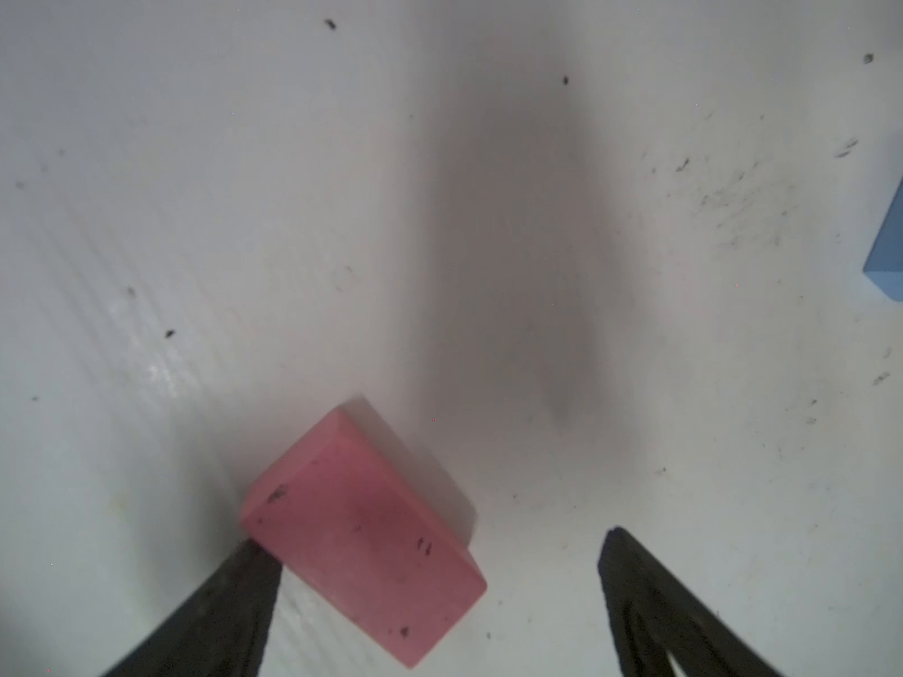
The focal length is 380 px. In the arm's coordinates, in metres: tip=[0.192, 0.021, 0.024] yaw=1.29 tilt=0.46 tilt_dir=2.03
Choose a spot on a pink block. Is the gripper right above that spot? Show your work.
Pink block: at (333, 511)
Going straight down, the gripper lands at: (437, 546)
Error right in the image ≈ -0.024 m
Error up in the image ≈ 0.015 m
Image right, in the arm's axes = (cos(yaw), sin(yaw)) = (cos(1.29), sin(1.29)) = (0.277, 0.961)
Image up, in the arm's axes = (-sin(yaw), cos(yaw)) = (-0.961, 0.277)
Move = error right · image right + error up · image up = -0.024 · (0.277, 0.961) + 0.015 · (-0.961, 0.277) = (-0.021, -0.019) m
New position = tip + move = (0.192, 0.021) + (-0.021, -0.019) = (0.171, 0.002) m
Distance to move = √((-0.021)² + (-0.019)²) = 0.028 m
Lined up (within 0.02 m)? 0.028 ≥ 0.02, so no
